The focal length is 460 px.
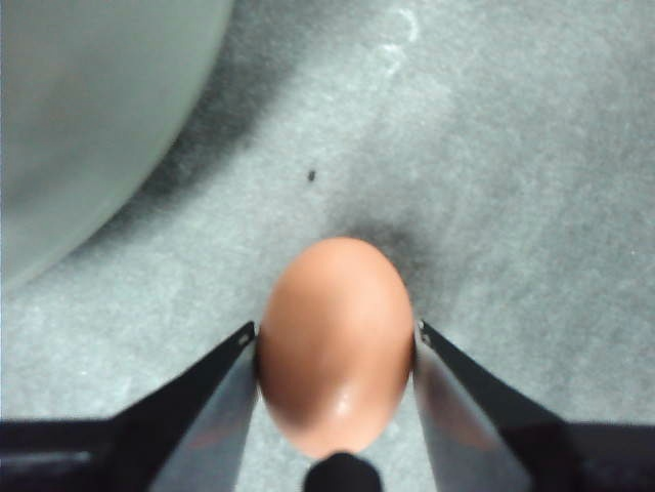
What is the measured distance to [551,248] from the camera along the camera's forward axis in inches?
5.77

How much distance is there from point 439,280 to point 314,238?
0.043m

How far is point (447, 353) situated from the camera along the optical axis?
4.31 inches

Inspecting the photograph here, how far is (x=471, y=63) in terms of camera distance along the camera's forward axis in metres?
0.151

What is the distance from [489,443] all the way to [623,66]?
129 millimetres

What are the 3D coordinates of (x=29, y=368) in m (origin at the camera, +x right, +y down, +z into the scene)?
(-0.105, 0.043, 0.159)

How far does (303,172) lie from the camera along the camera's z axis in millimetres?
154

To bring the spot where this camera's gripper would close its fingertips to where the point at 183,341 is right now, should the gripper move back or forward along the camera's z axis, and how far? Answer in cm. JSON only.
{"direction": "forward", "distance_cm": 2.1}

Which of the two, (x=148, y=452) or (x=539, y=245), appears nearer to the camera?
(x=148, y=452)

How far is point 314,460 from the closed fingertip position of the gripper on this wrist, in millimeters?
48

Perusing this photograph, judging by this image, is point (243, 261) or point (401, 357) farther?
point (243, 261)

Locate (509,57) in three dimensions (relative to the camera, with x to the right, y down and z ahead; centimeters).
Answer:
(5.6, -6.0, 15.0)

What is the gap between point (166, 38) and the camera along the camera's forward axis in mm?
122

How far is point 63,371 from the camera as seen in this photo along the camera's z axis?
15.8 centimetres

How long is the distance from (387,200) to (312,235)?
2.7 centimetres

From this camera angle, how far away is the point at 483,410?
0.279 ft

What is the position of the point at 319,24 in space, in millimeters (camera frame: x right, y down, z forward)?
(-5, -74, 155)

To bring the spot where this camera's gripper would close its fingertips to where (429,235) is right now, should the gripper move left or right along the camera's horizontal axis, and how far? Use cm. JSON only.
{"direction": "right", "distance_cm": 3.1}

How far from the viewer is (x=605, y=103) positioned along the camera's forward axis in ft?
0.482

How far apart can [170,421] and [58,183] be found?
3.27 inches

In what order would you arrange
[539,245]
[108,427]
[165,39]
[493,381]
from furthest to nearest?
[539,245], [165,39], [493,381], [108,427]

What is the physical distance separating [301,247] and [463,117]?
6.8 centimetres

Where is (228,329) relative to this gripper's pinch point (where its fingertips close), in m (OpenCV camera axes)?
(-0.036, 0.002, 0.020)

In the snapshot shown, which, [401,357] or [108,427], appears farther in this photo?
[401,357]

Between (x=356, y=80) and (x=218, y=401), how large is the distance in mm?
109

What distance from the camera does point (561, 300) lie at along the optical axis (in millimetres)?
146

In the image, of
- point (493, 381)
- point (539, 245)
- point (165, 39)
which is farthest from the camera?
point (539, 245)
